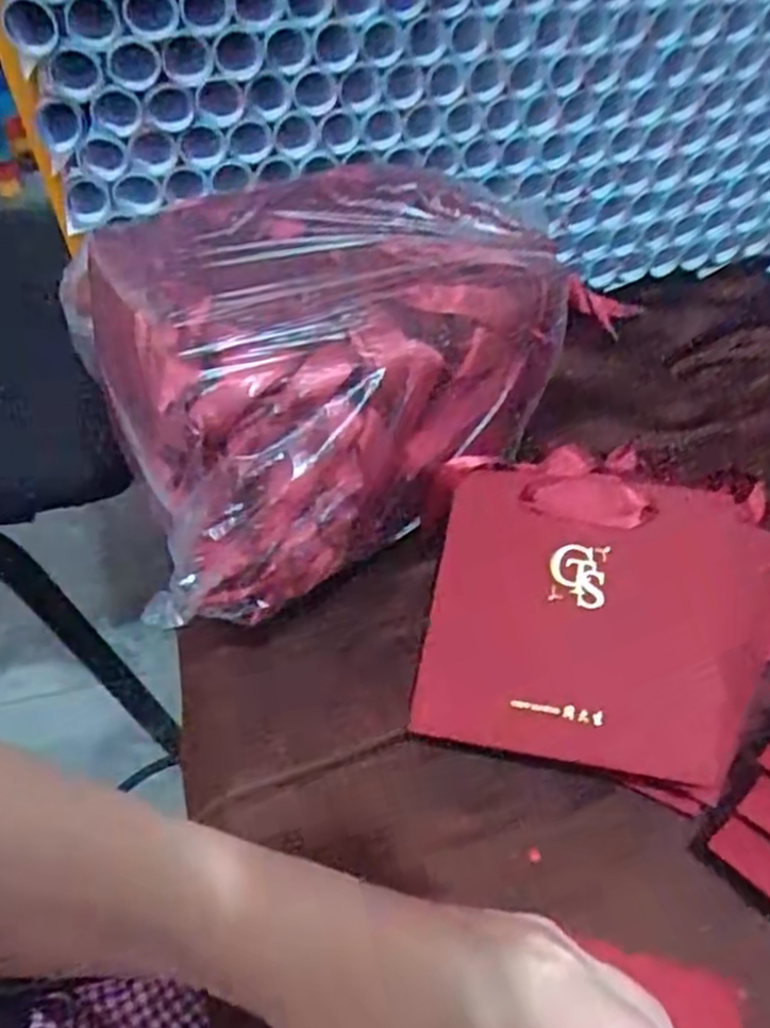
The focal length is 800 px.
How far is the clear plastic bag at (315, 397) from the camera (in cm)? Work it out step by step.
Opposite edges: (107, 400), (566, 273)
Physical size ≈ 27.8 cm
Apparent size = √((566 - 107)² + (400 - 273)²) = 476 px
Depth = focal length × physical size / apparent size = 800 × 27.8 / 476 = 46.7 cm
